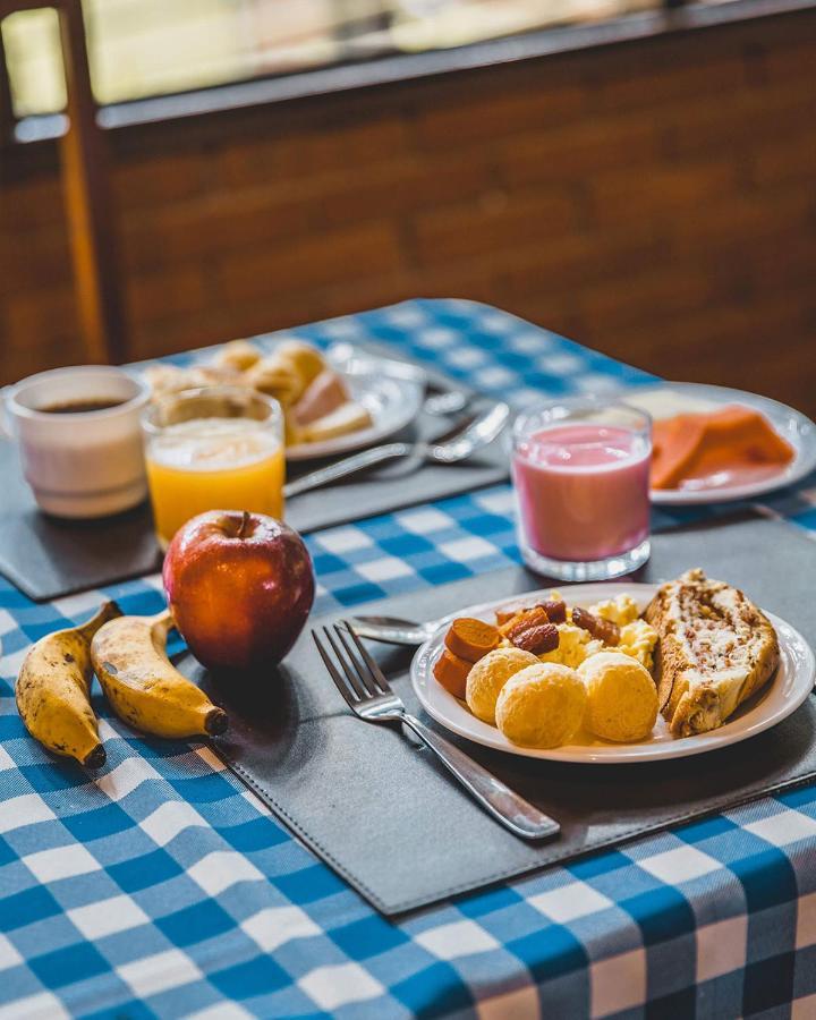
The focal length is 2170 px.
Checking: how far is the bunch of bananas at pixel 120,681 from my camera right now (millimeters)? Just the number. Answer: 1091
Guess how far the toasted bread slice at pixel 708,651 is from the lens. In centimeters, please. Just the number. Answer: 105.8
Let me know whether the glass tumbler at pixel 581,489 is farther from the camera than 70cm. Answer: yes
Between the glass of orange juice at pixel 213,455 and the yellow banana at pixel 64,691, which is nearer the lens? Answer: yellow banana
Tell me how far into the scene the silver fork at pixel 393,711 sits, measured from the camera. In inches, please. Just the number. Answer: 42.0
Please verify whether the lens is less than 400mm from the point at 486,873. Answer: no
